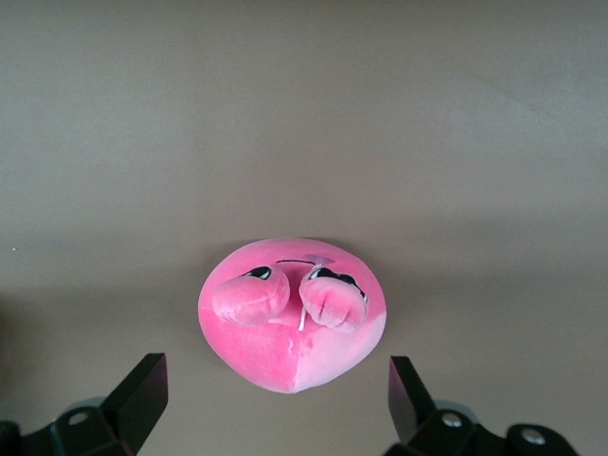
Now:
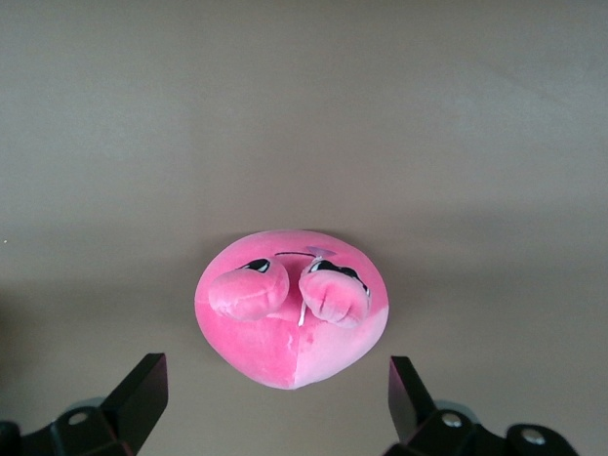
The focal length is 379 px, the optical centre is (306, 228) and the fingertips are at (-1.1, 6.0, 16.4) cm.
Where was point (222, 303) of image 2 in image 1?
[225, 309]
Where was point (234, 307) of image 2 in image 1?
[237, 312]
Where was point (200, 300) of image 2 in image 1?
[204, 306]
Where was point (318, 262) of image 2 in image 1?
[318, 269]
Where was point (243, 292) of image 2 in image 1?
[246, 298]
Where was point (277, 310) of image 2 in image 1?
[278, 316]
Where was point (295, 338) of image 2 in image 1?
[295, 343]
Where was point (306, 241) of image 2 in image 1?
[307, 249]
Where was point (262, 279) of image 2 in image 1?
[263, 286]
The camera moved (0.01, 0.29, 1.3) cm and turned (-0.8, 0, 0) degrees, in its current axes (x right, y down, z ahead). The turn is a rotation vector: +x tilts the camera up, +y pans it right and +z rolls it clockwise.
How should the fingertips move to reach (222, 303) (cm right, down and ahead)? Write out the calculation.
Same point in image 1: (225, 309)
Lens distortion: small
With the camera's turn undone = (225, 309) rotated by (0.8, 0, 0) degrees = (225, 303)
Shift in x = 225 − 222 = 3 px, too small to triangulate
Depth by eye ≈ 24.7 cm
Right of the camera = (x − centre x) × depth ÷ focal length = (222 − 306) × 24.7 ÷ 379 = -5.5 cm
Down from the camera = (y − centre y) × depth ÷ focal length = (303 − 228) × 24.7 ÷ 379 = 4.9 cm
Offset = (right, down, depth) − fingertips = (-5.5, 4.9, 24.7) − (-1.1, 6.0, 16.4) = (-4.4, -1.1, 8.3) cm
If I closed now, would that point be between the fingertips? no
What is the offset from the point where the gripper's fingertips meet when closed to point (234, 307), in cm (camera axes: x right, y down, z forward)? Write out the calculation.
Same point in image 1: (237, 312)
Lens distortion: small
With the camera's turn undone = (237, 312) rotated by (0.8, 0, 0) degrees = (237, 306)
Shift in x = 237 − 234 = 3 px, too small to triangulate
Depth by eye ≈ 24.5 cm
Right of the camera = (x − centre x) × depth ÷ focal length = (234 − 306) × 24.5 ÷ 379 = -4.7 cm
Down from the camera = (y − centre y) × depth ÷ focal length = (307 − 228) × 24.5 ÷ 379 = 5.1 cm
Offset = (right, down, depth) − fingertips = (-4.7, 5.1, 24.5) − (-1.1, 6.0, 16.4) = (-3.6, -0.9, 8.1) cm
If I closed now, would that point be between the fingertips? no
